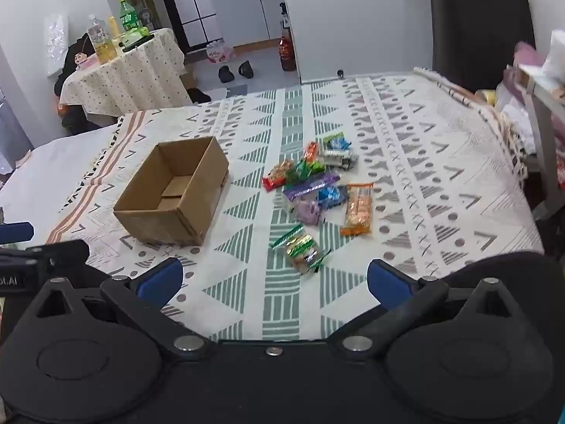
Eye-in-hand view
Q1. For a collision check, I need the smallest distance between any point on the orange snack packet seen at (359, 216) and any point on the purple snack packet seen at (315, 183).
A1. 2cm

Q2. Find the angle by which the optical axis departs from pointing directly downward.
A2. 43 degrees

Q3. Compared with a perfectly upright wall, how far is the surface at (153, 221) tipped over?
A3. 0 degrees

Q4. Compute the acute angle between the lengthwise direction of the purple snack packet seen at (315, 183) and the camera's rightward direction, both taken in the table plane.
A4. 25 degrees

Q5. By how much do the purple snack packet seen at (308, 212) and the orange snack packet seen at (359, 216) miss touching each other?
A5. 4cm

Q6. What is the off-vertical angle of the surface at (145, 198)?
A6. 2 degrees

